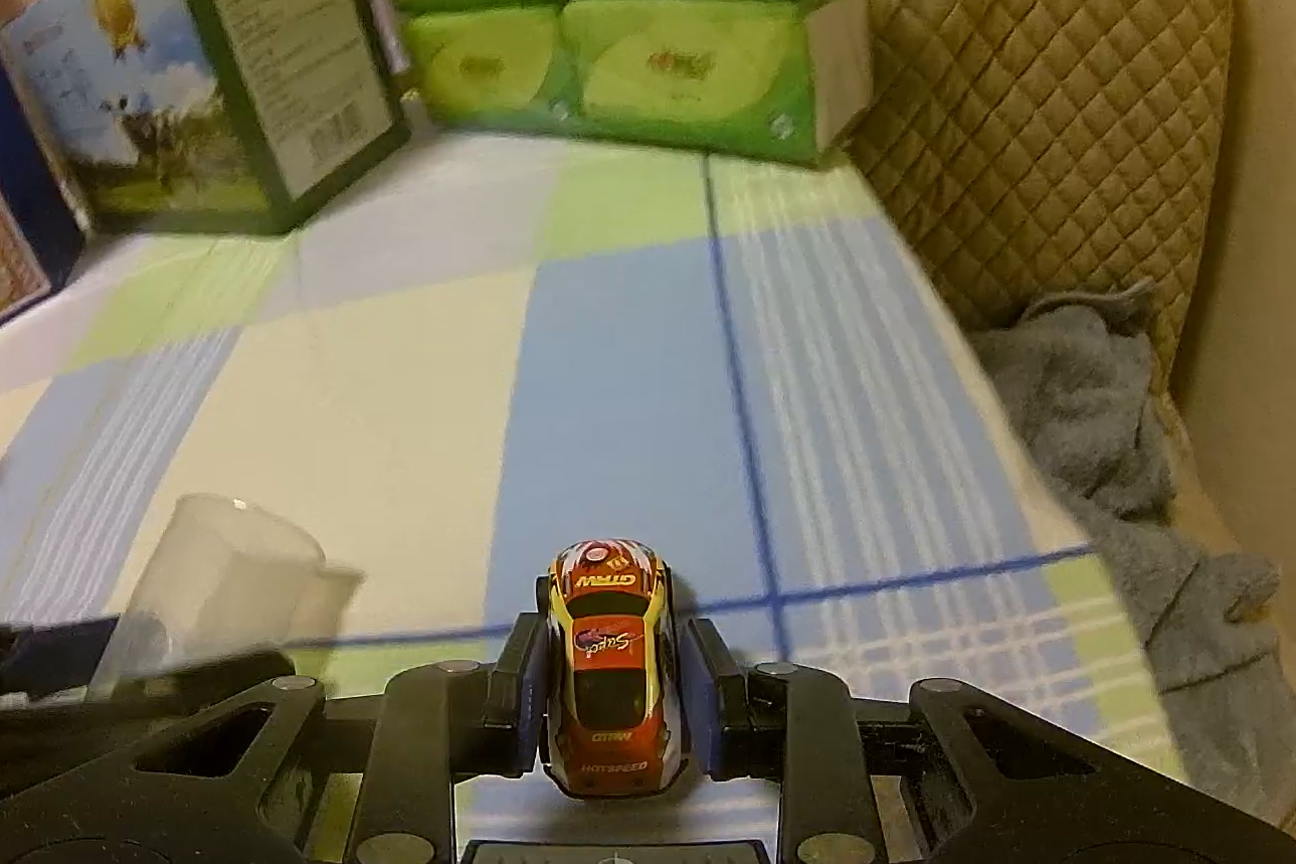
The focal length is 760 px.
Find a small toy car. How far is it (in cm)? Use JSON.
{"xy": [613, 737], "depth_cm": 12.0}
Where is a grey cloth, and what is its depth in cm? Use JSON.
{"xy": [1071, 370], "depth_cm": 50.5}
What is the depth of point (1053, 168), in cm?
47.9
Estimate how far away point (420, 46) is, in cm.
40.3
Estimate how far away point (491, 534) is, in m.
0.22
